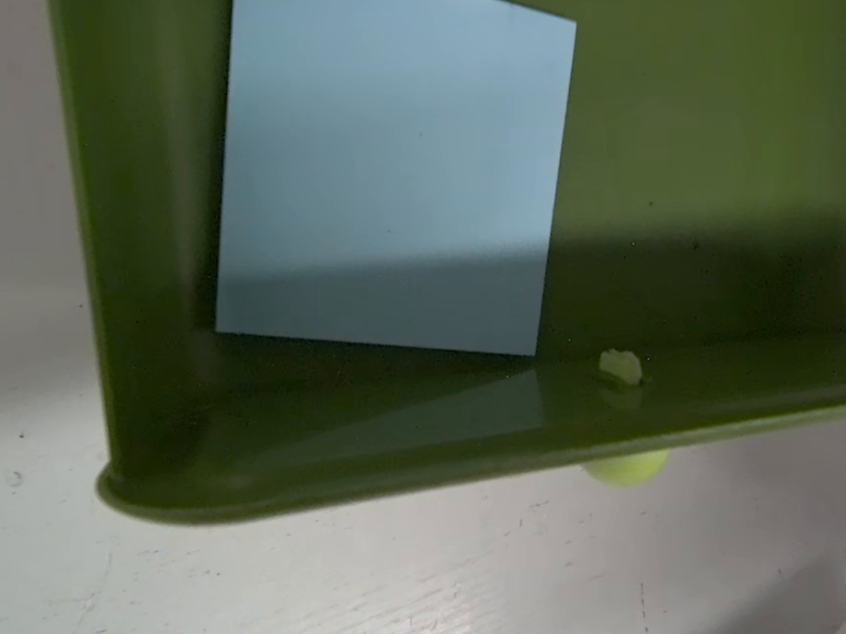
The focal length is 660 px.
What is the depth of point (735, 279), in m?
0.180
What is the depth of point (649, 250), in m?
0.171
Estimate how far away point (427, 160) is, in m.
0.151
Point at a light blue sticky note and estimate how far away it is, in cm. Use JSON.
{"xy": [395, 79], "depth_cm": 14.6}
